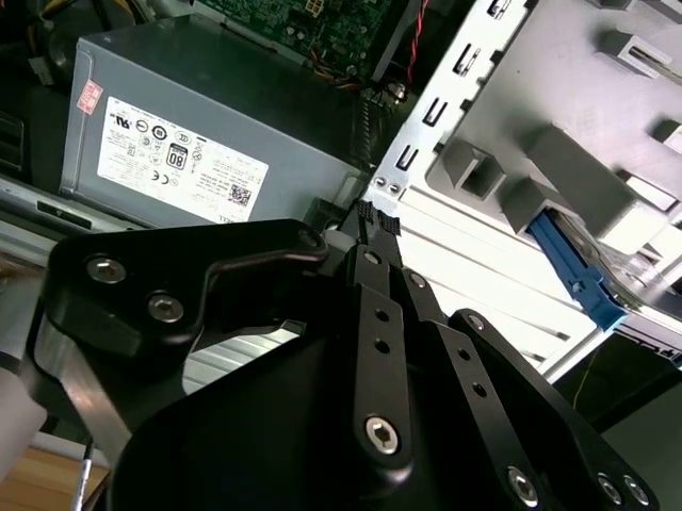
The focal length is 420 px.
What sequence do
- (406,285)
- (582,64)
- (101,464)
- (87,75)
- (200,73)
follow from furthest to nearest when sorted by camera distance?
1. (101,464)
2. (582,64)
3. (200,73)
4. (87,75)
5. (406,285)

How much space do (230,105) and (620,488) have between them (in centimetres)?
18.9

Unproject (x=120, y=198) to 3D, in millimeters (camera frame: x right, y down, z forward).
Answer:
(-113, -28, 216)

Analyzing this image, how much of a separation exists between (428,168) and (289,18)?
0.163 meters

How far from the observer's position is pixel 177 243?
0.088 meters

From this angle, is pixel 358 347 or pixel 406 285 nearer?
pixel 358 347

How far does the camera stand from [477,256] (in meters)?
0.414

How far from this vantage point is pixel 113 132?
197 millimetres

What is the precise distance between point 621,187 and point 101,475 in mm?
727

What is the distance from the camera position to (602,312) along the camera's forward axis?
0.245 m

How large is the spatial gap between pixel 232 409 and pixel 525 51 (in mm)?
334

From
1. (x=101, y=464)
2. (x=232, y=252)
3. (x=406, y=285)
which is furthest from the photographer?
(x=101, y=464)

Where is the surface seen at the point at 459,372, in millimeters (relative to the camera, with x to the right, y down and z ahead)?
(24, 24, 86)

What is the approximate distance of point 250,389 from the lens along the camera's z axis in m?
0.071

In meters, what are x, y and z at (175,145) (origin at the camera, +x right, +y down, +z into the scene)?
(-0.078, -0.051, 0.199)

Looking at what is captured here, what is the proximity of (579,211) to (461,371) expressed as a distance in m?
0.218

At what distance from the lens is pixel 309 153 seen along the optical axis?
0.199 metres

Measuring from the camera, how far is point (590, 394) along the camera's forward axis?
5.522 ft

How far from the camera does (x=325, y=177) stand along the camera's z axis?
205 millimetres

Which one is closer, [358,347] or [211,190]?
[358,347]

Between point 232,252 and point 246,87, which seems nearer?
point 232,252

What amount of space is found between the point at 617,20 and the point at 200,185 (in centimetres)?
30.3

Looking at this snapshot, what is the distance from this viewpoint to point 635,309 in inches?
9.86
